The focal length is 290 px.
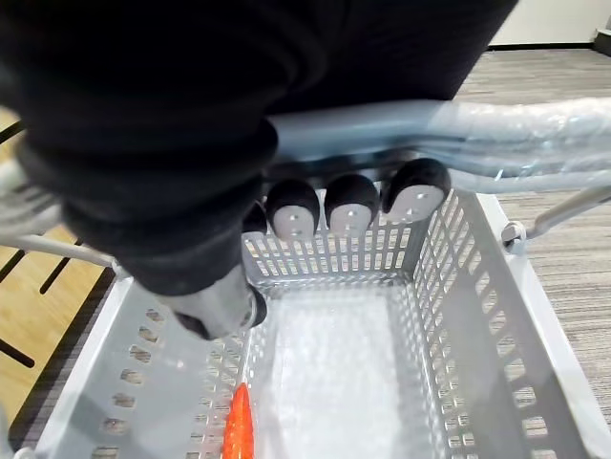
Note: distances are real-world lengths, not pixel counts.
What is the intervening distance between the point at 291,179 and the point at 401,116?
0.113ft

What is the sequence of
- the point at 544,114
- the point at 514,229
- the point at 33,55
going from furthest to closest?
the point at 514,229 > the point at 544,114 > the point at 33,55

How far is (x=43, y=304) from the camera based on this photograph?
630 millimetres

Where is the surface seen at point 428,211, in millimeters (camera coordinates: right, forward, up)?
(41, 91, 9)

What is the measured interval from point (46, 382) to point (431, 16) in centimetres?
86.3

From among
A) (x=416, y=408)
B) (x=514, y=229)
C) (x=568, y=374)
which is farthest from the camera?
(x=416, y=408)

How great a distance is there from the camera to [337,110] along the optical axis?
0.244 feet

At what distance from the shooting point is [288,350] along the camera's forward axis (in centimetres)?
34.7

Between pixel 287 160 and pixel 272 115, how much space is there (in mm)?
12

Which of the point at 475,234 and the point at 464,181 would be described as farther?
the point at 475,234

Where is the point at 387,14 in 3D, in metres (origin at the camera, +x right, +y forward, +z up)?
(0.017, 0.055, 0.043)

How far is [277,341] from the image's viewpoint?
352mm

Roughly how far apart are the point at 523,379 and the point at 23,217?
19.8 centimetres

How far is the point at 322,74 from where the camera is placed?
2.51 inches

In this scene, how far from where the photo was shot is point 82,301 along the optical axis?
0.749 m

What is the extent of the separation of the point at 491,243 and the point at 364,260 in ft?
0.628

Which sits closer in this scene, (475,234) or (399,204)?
(399,204)

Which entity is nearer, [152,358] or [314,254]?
[152,358]

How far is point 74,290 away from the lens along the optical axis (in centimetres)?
72.3

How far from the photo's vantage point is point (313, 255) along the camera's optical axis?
13.93 inches

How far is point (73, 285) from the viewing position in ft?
2.364

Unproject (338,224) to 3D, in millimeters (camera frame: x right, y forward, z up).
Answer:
(13, 91, 5)

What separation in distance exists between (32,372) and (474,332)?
81.6cm
